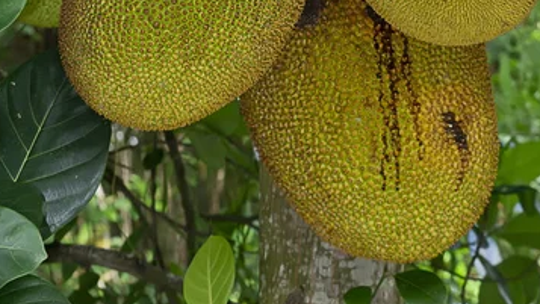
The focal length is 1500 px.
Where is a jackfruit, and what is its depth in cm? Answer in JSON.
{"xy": [377, 132], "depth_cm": 161.6}
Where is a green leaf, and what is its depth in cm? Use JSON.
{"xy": [209, 282], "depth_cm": 169.4}
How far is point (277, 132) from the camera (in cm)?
166.6
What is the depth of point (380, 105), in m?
1.625
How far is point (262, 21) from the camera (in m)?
1.570
